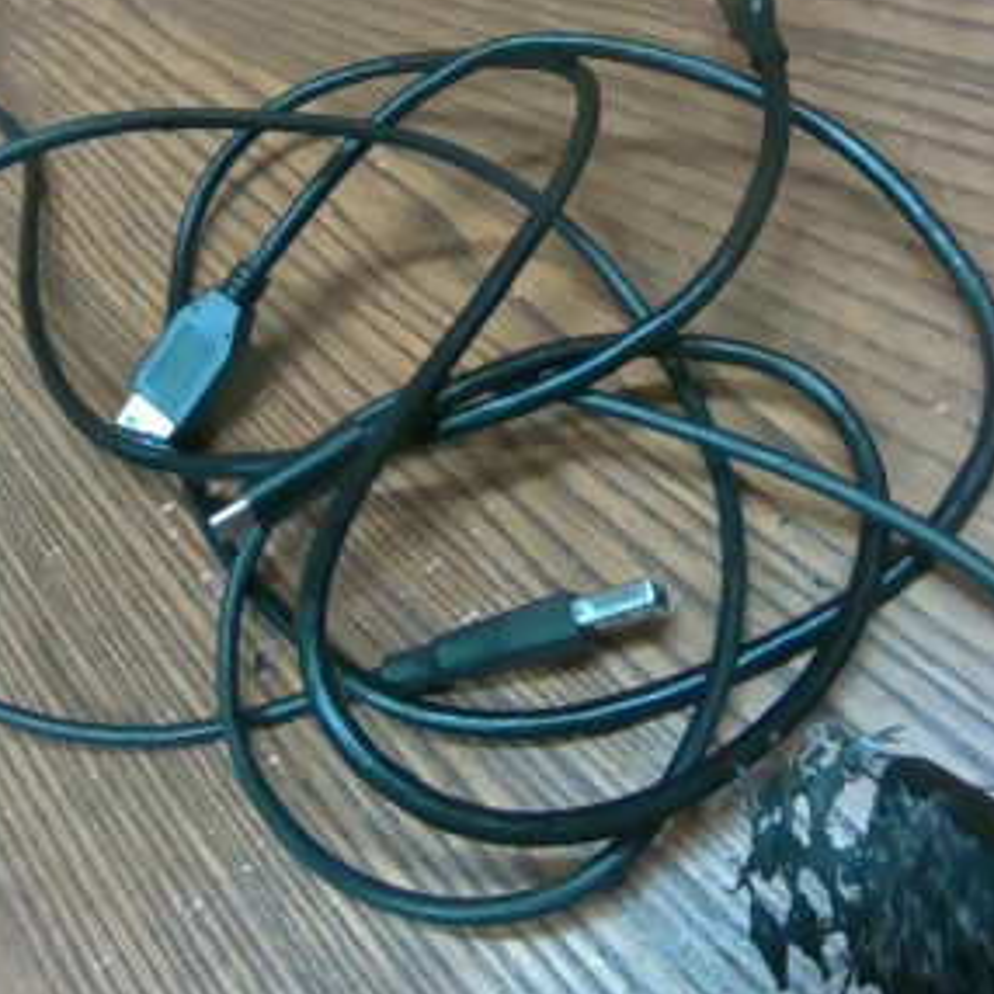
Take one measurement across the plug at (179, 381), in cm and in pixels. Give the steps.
Actual size ~ 3.4 cm
Edge pixels: (151, 439), (224, 293)
Apparent size = sqrt((224 - 151)**2 + (439 - 293)**2) = 163 px
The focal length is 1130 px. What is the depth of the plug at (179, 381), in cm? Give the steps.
Distance from the camera = focal length * actual size / apparent size = 1130 * 3.4 / 163 = 23.6 cm
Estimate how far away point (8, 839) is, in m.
0.210
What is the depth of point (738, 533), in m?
0.188
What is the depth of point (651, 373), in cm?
21.3
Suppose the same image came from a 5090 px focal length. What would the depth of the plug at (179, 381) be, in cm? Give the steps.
Distance from the camera = focal length * actual size / apparent size = 5090 * 3.4 / 163 = 106.2 cm
